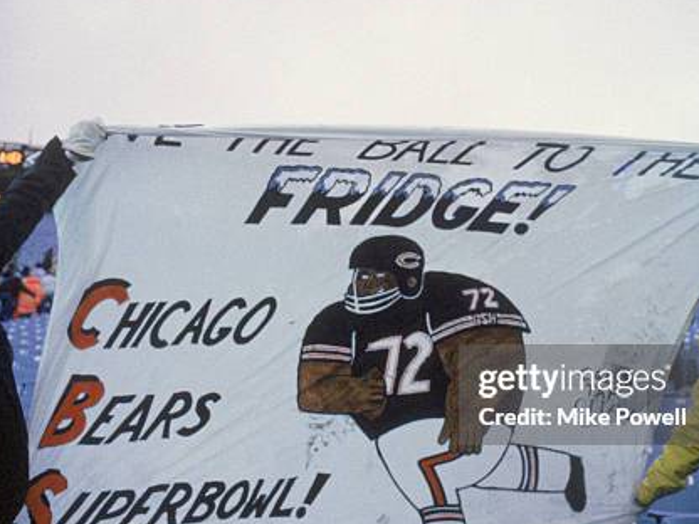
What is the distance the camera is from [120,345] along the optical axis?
250 cm

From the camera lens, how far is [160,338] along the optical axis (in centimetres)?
250

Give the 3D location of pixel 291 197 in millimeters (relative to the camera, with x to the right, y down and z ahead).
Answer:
(-266, -297, 2658)

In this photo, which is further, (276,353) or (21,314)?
(21,314)

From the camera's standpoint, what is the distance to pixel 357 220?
2625 mm

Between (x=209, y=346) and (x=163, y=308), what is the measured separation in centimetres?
27

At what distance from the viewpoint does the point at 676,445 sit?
242cm

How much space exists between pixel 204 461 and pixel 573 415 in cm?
159

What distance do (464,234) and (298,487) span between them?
1327 millimetres

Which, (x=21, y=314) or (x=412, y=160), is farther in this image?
(x=21, y=314)

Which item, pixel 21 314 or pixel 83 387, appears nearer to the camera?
pixel 83 387

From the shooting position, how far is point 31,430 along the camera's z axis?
2406 mm

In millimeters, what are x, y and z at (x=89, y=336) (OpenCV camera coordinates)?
(-1129, 328, 2507)

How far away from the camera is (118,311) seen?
8.31 feet

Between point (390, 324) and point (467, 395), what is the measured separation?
17.8 inches

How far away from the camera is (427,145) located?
2.72m

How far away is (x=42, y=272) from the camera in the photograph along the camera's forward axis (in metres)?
13.9

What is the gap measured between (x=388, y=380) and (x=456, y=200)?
2.92 ft

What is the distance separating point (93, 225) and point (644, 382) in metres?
2.55

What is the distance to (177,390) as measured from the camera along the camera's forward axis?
8.01ft

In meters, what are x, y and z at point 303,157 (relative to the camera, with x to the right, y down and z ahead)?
(-0.21, -0.49, 2.70)
